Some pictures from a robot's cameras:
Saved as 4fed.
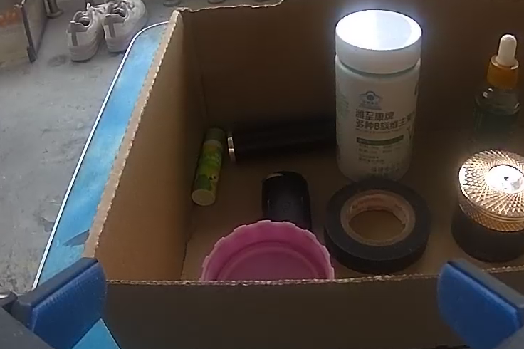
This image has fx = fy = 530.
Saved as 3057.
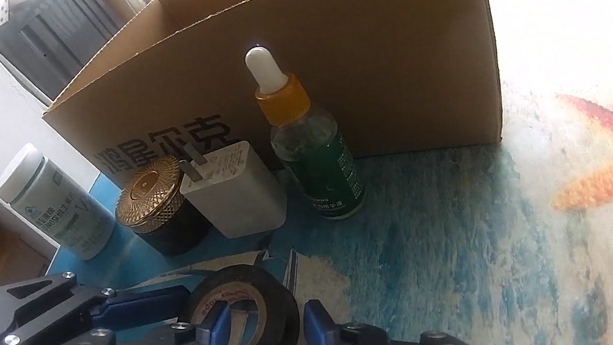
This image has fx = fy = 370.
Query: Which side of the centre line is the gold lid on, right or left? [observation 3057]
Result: left
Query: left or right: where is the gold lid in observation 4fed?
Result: right
